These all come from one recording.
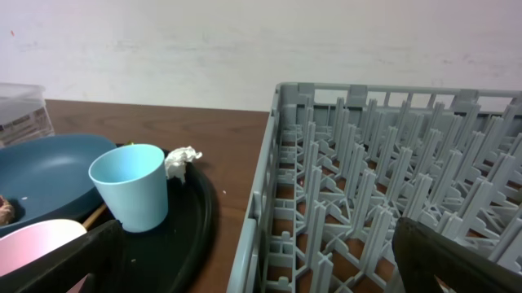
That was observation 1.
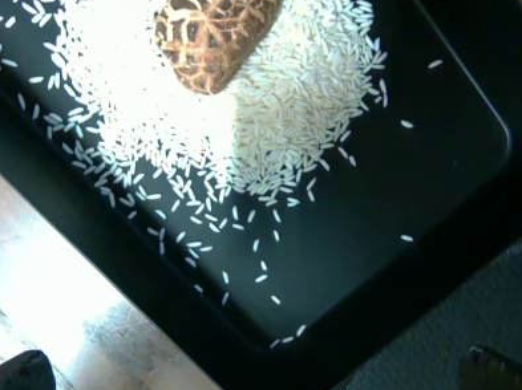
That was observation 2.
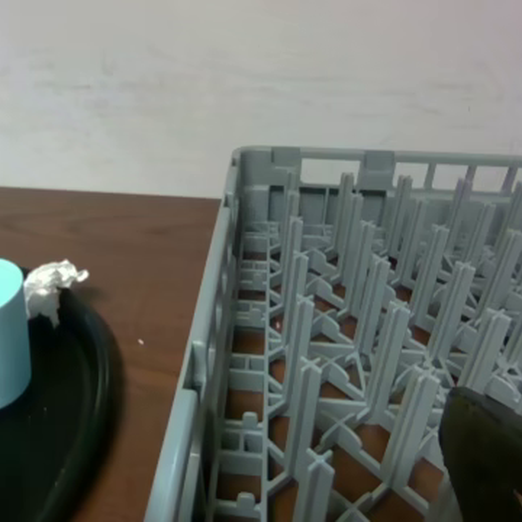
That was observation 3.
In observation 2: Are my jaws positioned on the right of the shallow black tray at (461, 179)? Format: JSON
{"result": false}

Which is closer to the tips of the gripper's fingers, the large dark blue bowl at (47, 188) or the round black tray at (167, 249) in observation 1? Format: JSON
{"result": "round black tray"}

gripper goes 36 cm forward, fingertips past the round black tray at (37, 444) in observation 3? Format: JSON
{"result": true}

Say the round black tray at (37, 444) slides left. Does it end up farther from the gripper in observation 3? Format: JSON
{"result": true}

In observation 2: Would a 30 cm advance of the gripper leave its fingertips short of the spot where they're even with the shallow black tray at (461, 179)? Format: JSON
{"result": false}

